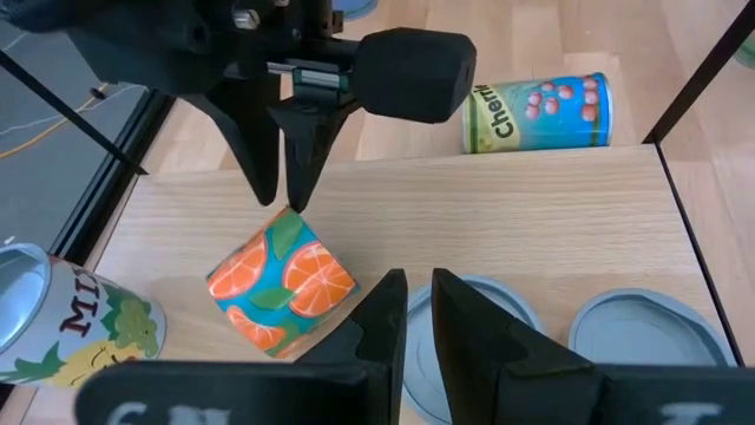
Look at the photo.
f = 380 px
How far must you still advance to be level with the can at [540, 113] (centimeters)? -> 17.2 centimetres
The can at [540, 113]: lateral and vertical shift needed to align the TCP (centimeters)? -> right by 9.8 centimetres; up by 3.3 centimetres
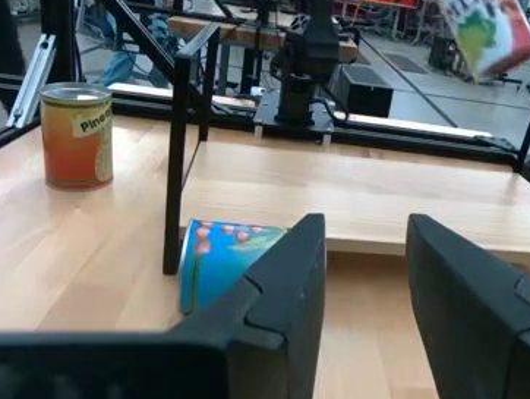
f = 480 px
How far must you still advance to be level with the can at [73, 101] (centimeters)? -> 35.2 centimetres
